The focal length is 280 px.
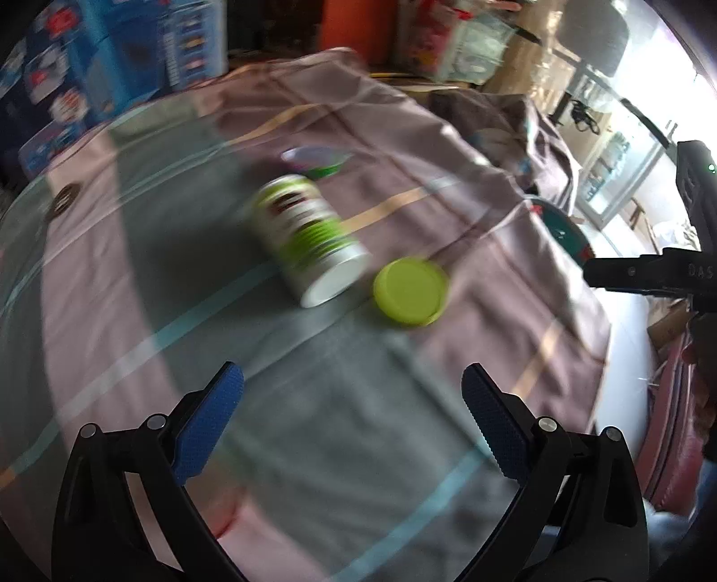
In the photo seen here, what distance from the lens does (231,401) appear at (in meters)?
0.095

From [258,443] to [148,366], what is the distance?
0.097 metres

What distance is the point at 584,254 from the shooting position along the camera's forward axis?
1.370 ft

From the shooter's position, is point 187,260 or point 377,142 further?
point 377,142

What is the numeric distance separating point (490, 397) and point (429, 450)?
0.333ft

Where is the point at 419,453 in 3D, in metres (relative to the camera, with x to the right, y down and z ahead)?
(0.045, 0.107, 0.155)

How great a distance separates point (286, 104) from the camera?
34.3cm

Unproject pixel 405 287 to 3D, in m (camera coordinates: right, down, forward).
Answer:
(0.042, -0.003, 0.206)

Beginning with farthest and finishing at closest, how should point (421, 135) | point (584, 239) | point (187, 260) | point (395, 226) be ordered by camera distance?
point (584, 239)
point (421, 135)
point (395, 226)
point (187, 260)

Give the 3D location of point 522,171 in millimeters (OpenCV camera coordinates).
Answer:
(329, -230, 416)

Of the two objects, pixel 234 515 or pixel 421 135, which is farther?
pixel 421 135

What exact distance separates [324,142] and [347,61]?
0.922 ft

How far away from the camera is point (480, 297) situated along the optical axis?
223 mm

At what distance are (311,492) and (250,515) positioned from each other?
4.3 cm

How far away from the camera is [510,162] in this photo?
0.415 meters

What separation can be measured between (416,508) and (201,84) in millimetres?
587

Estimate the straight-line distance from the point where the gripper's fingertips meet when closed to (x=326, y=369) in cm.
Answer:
5.2

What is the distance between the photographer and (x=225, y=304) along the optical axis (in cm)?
18.9

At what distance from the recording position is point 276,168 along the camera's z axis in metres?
0.271

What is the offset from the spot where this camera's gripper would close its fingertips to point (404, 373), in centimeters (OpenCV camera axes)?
(3.7, 2.2, 5.2)

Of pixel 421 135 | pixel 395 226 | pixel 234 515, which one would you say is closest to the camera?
pixel 234 515

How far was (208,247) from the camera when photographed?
8.30 inches

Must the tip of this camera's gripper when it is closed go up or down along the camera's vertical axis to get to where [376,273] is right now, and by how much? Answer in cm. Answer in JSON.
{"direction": "up", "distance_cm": 4.9}

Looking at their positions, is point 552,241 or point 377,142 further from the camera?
point 377,142

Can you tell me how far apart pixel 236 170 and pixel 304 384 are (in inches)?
9.23

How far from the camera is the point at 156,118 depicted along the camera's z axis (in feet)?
0.944

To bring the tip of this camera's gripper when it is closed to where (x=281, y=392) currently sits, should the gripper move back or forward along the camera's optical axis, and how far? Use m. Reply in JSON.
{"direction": "forward", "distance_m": 0.034}
